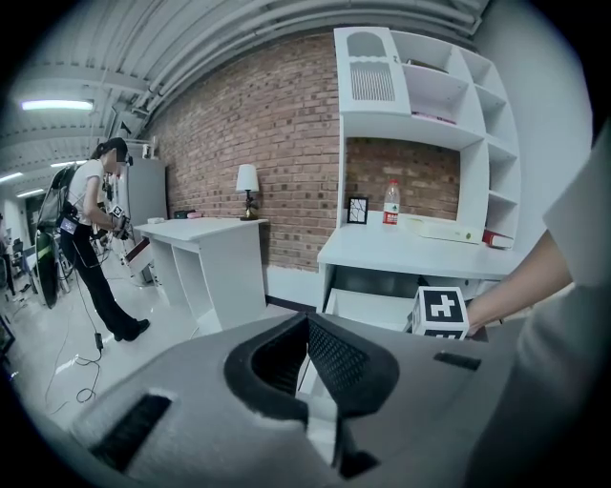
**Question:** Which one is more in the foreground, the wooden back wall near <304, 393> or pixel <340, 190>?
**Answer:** No wooden back wall in view, so I can't say.

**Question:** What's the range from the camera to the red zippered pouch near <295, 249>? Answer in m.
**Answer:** I can't spot any red zippered pouch.

**Question:** Distance, pixel <427, 168> to the brick wall near <285, 143>? Answer in m.
**Answer:** 0.924 meters

